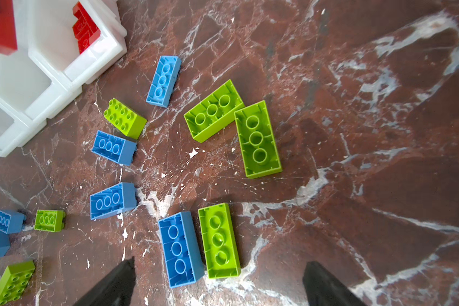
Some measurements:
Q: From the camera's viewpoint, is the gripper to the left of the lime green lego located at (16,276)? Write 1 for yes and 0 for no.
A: 0
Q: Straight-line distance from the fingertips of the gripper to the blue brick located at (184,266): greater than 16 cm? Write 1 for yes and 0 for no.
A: 0
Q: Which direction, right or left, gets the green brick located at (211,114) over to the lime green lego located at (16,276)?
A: left
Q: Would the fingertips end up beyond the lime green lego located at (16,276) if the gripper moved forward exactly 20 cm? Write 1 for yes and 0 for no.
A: 1
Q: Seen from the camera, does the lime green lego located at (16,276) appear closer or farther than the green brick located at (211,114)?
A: farther
